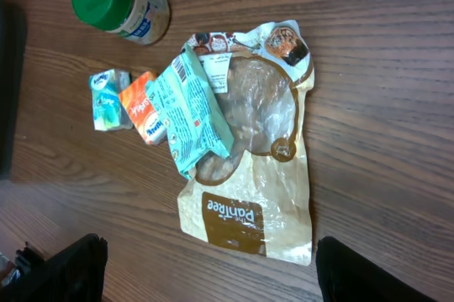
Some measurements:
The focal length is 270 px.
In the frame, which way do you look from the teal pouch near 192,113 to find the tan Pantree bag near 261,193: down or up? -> down
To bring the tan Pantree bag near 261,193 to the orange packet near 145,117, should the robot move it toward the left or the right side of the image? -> left
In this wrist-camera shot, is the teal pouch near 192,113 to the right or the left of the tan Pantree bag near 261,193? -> left
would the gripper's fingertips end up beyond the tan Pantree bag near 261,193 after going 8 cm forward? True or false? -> false
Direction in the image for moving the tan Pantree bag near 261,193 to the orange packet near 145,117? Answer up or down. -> up
